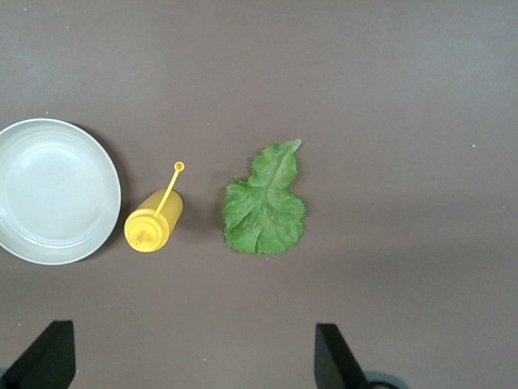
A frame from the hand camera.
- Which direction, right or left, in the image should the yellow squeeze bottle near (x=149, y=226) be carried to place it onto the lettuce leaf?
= right
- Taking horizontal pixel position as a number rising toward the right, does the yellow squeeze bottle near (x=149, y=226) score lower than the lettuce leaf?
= yes
